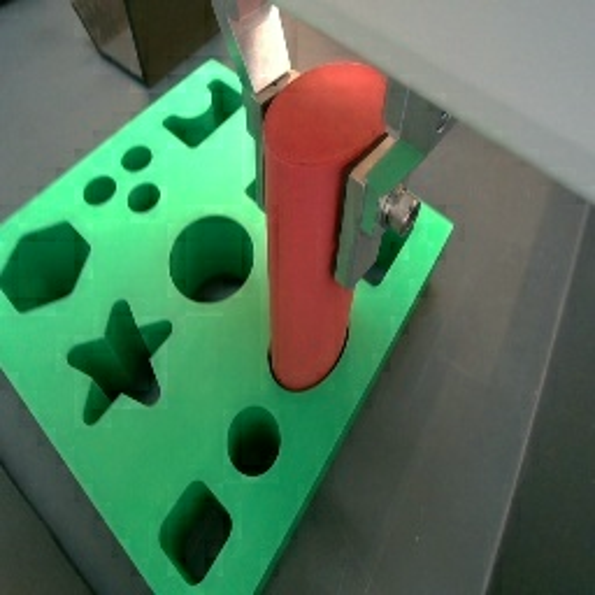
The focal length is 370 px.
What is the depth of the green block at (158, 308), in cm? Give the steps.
Real size ≈ 23.4 cm
Opposite edges: (18, 212), (343, 434)
Size in pixels = sqrt((343 - 18)^2 + (434 - 212)^2) = 394 px
Depth = focal length * real size / size in pixels = 370 * 23.4 / 394 = 22.0 cm
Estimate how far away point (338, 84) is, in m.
0.136
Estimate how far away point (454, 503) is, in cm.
22.1
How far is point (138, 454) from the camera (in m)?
0.178
